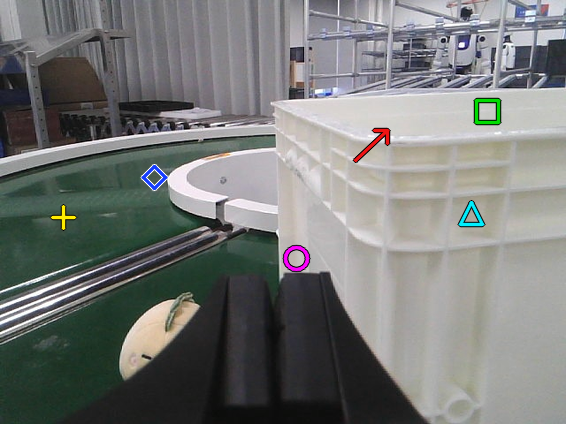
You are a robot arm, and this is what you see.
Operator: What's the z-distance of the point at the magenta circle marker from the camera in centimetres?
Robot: ~42 centimetres.
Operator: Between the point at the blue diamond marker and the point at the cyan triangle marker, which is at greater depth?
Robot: The point at the blue diamond marker.
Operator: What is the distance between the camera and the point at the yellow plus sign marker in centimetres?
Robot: ~81 centimetres.
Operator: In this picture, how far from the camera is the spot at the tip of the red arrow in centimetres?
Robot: ~46 centimetres.
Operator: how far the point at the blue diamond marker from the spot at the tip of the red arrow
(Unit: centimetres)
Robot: ~75 centimetres.
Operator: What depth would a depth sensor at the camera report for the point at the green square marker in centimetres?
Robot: ~46 centimetres.
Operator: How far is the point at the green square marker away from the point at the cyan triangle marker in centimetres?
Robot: ~31 centimetres.
